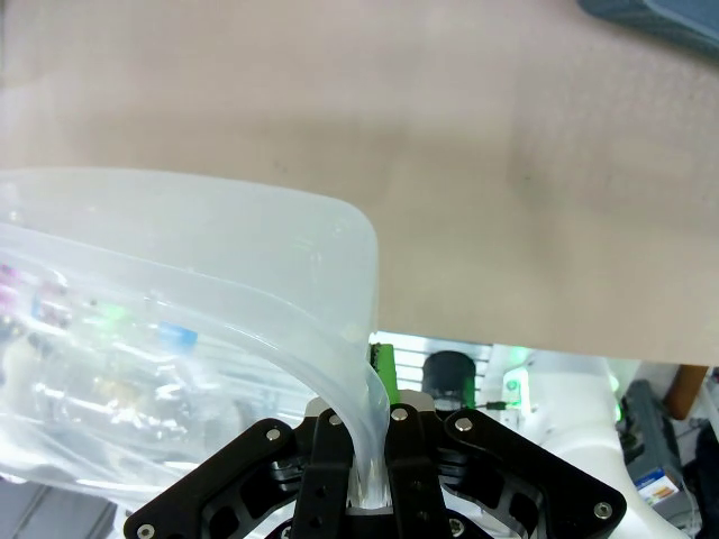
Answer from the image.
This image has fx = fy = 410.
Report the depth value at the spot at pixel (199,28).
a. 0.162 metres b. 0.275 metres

b

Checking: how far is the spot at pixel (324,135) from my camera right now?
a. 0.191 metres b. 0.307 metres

b

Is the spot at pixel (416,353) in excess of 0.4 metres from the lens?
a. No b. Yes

b

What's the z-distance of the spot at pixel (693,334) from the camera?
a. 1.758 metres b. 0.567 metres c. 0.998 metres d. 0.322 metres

d

